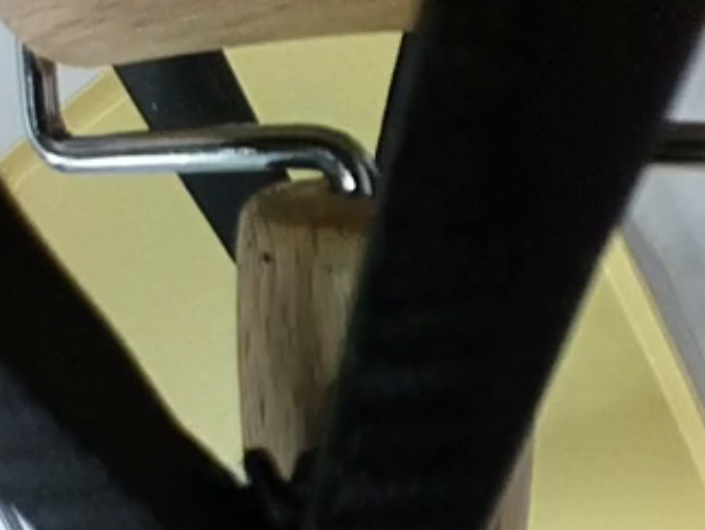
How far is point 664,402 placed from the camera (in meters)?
0.222

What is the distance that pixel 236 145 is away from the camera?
7.5cm

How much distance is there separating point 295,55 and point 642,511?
0.193 meters

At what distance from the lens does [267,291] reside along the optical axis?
6.3 centimetres

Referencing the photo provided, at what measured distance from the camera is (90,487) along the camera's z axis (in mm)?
38

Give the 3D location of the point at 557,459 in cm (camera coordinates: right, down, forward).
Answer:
(6.7, 6.3, 23.3)

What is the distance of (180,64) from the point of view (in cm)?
8.3

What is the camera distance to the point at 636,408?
0.225 m

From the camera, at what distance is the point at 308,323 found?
6.1 cm

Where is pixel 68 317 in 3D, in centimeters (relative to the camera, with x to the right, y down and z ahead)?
(-1.6, 0.3, 4.0)

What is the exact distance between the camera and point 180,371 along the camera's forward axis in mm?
270

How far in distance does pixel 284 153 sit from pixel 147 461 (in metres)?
0.038

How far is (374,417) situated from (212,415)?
0.785 feet

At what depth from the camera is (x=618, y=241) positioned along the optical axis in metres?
0.223

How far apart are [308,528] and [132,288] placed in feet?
0.807

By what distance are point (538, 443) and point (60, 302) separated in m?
0.217

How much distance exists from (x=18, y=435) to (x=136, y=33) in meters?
0.034

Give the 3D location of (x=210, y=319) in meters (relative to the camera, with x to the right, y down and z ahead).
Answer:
(-0.051, 0.019, 0.265)
